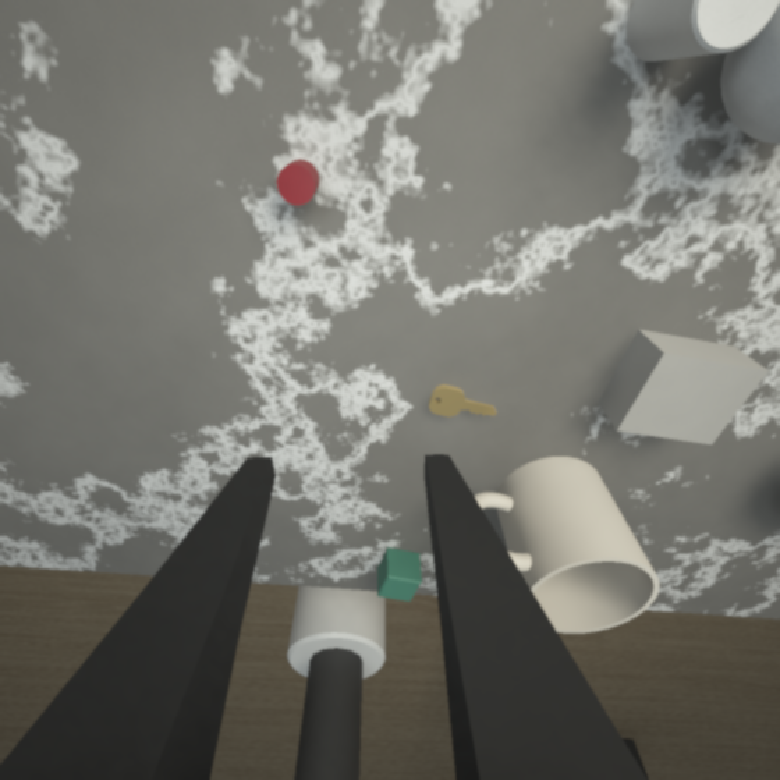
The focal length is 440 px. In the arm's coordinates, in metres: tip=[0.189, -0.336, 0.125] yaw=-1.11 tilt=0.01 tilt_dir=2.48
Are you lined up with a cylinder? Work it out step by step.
Cylinder: pixel (694, 27)
Going straight down, the gripper lands at: (362, 314)
Gap right in the image ≈ 0.107 m
Gap up in the image ≈ 0.117 m
Image right, in the arm's axes = (cos(yaw), sin(yaw)) = (cos(-1.11), sin(-1.11)) = (0.445, -0.896)
Image up, in the arm's axes = (-sin(yaw), cos(yaw)) = (0.896, 0.445)
Move = gap right × image right + gap up × image up = 0.107 × (0.445, -0.896) + 0.117 × (0.896, 0.445) = (0.152, -0.044) m
Goal = tip + move = (0.189, -0.336) + (0.152, -0.044) = (0.341, -0.380) m
Length of the move = √(0.152² + (-0.044)²) = 0.158 m
Lined up (within 0.02 m)? 0.158 ≥ 0.02, so no
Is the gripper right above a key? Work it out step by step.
Key: pixel (456, 403)
Going straight down, the gripper lands at: (362, 314)
Gap right in the image ≈ 0.055 m
Gap up in the image ≈ -0.056 m
Image right, in the arm's axes = (cos(yaw), sin(yaw)) = (cos(-1.11), sin(-1.11)) = (0.445, -0.896)
Image up, in the arm's axes = (-sin(yaw), cos(yaw)) = (0.896, 0.445)
Move = gap right × image right + gap up × image up = 0.055 × (0.445, -0.896) + (-0.056) × (0.896, 0.445) = (-0.026, -0.074) m
Goal = tip + move = (0.189, -0.336) + (-0.026, -0.074) = (0.163, -0.410) m
Length of the move = √((-0.026)² + (-0.074)²) = 0.078 m
Lined up (within 0.02 m)? 0.078 ≥ 0.02, so no
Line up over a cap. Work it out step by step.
Cap: pixel (298, 181)
Going straight down, the gripper lands at: (362, 314)
Gap right in the image ≈ -0.024 m
Gap up in the image ≈ 0.068 m
Image right, in the arm's axes = (cos(yaw), sin(yaw)) = (cos(-1.11), sin(-1.11)) = (0.445, -0.896)
Image up, in the arm's axes = (-sin(yaw), cos(yaw)) = (0.896, 0.445)
Move = gap right × image right + gap up × image up = -0.024 × (0.445, -0.896) + 0.068 × (0.896, 0.445) = (0.050, 0.052) m
Goal = tip + move = (0.189, -0.336) + (0.050, 0.052) = (0.239, -0.284) m
Length of the move = √(0.050² + 0.052²) = 0.072 m
Already lined up (within 0.02 m)? 0.072 ≥ 0.02, so no
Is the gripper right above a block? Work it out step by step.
Block: pixel (679, 387)
Going straight down, the gripper lands at: (362, 314)
Gap right in the image ≈ 0.167 m
Gap up in the image ≈ -0.029 m
Image right, in the arm's axes = (cos(yaw), sin(yaw)) = (cos(-1.11), sin(-1.11)) = (0.445, -0.896)
Image up, in the arm's axes = (-sin(yaw), cos(yaw)) = (0.896, 0.445)
Move = gap right × image right + gap up × image up = 0.167 × (0.445, -0.896) + (-0.029) × (0.896, 0.445) = (0.048, -0.163) m
Goal = tip + move = (0.189, -0.336) + (0.048, -0.163) = (0.237, -0.499) m
Length of the move = √(0.048² + (-0.163)²) = 0.170 m
Lined up (within 0.02 m)? 0.170 ≥ 0.02, so no
